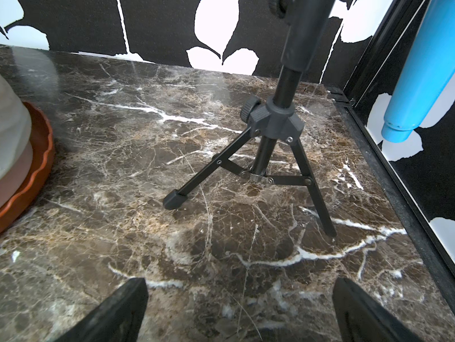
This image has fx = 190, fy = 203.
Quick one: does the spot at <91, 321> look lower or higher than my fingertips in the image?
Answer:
lower
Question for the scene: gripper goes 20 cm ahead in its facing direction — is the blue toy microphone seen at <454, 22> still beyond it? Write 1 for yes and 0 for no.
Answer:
0
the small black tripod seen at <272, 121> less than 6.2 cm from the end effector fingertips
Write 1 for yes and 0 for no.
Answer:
0
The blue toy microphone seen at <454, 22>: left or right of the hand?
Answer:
right
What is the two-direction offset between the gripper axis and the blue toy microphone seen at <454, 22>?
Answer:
right by 13.3 cm, then up by 11.5 cm
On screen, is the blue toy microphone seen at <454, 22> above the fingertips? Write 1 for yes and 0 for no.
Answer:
1
